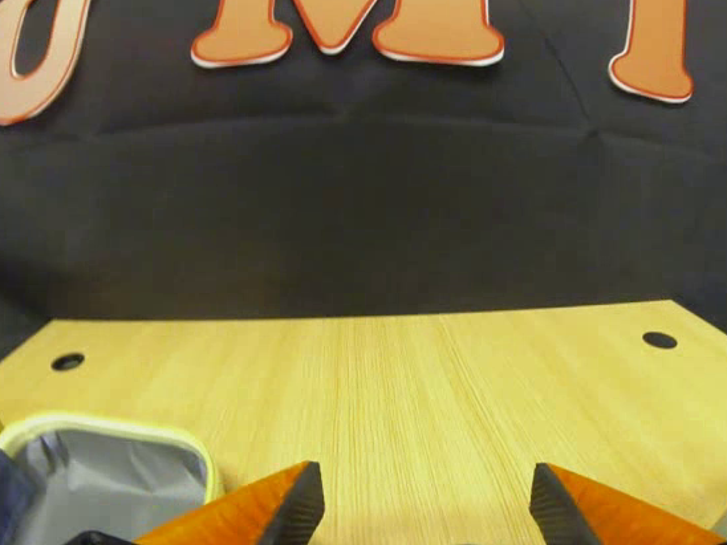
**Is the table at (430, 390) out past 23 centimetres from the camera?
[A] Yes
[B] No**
[A] Yes

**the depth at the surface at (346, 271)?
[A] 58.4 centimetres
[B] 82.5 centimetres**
[A] 58.4 centimetres

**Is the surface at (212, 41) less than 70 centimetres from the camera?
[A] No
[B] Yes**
[B] Yes

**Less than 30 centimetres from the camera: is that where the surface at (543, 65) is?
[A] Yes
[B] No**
[B] No

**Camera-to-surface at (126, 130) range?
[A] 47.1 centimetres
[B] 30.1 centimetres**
[A] 47.1 centimetres

